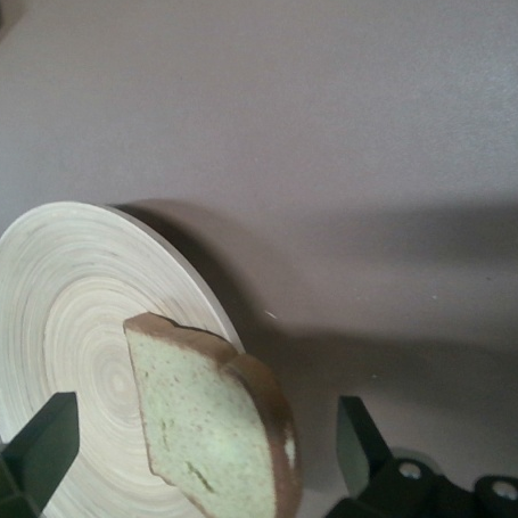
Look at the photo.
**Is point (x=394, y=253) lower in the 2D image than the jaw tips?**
No.

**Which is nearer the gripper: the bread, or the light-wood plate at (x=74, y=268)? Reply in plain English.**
Out of the bread and the light-wood plate, the TCP is closer to the bread.

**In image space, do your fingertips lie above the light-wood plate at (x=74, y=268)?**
No.

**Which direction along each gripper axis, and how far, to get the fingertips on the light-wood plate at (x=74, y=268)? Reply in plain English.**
In the end effector's own frame, reaching the light-wood plate at (x=74, y=268) takes a move of 11.6 cm to the left, 2.2 cm up and 18.2 cm forward.

